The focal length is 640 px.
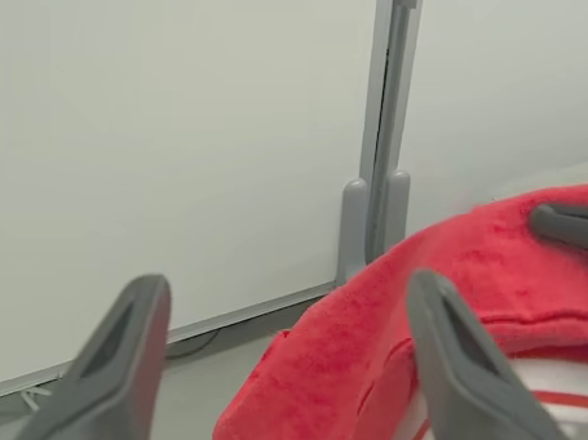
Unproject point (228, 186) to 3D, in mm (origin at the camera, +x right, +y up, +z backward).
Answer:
(-80, 41, -787)

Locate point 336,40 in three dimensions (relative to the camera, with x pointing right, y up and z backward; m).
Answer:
(0.054, 0.220, -0.784)

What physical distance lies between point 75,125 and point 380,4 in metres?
0.398

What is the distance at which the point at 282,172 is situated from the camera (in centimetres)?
82.1

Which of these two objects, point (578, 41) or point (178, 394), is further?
point (578, 41)

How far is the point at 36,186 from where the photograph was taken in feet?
2.178

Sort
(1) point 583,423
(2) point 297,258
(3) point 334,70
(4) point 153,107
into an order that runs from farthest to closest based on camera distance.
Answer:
1. (2) point 297,258
2. (3) point 334,70
3. (4) point 153,107
4. (1) point 583,423

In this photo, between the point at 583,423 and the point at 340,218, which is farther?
the point at 340,218

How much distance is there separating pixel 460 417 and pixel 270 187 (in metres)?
0.751

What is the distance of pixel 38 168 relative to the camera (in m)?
0.658

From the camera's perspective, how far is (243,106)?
0.752 m

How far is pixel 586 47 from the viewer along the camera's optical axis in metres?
0.997

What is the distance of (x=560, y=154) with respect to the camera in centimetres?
107.5

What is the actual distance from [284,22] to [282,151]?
0.516 feet

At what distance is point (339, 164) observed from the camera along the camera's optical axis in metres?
0.865

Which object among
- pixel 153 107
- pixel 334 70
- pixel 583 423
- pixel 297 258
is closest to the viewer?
pixel 583 423

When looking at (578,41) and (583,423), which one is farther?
(578,41)

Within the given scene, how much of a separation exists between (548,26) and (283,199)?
483mm

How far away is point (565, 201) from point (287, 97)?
24.40 inches

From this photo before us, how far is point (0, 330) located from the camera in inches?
27.85

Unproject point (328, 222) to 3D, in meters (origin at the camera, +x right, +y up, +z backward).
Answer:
(0.052, -0.004, -0.899)

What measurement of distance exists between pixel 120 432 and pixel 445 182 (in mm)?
944

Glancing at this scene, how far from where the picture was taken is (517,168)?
1.042 m
